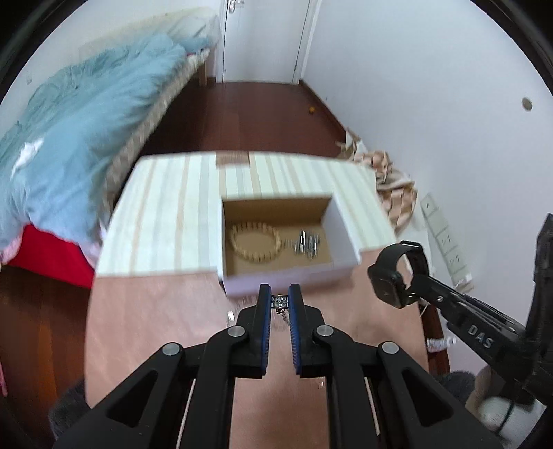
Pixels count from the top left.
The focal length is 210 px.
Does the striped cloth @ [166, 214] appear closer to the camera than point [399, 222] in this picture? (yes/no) yes
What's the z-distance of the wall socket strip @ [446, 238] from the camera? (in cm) 65.8 cm
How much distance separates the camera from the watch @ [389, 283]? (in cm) 13.3 cm
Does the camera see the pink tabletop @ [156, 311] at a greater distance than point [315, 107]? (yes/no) no
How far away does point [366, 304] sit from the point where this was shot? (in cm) 30.8 cm
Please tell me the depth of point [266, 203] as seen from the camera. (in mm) 317 mm
